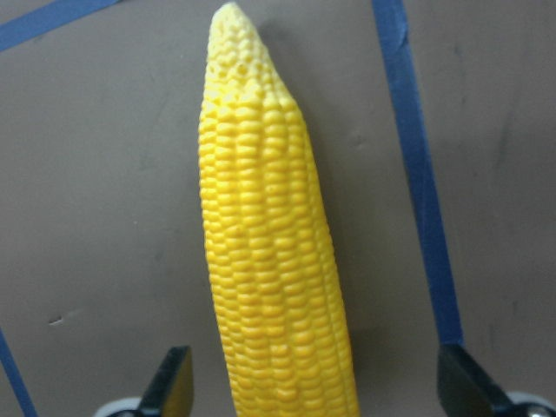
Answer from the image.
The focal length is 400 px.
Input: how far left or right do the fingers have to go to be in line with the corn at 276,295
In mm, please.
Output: Left 14 mm
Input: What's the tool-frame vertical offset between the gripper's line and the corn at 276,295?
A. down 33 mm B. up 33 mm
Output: B. up 33 mm
